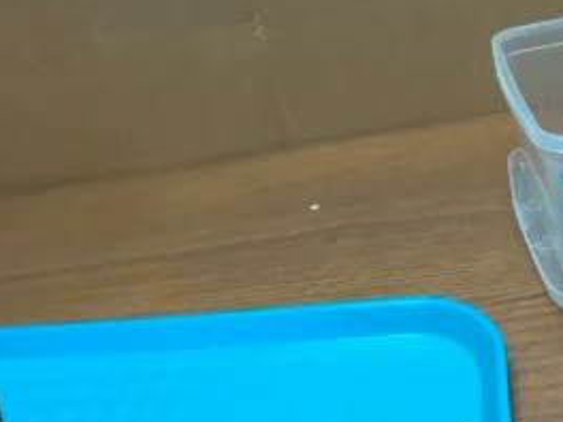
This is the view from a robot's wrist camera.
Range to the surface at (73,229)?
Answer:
63.1 centimeters
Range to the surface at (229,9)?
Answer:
59.4 centimeters
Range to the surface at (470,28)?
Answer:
56.4 centimeters
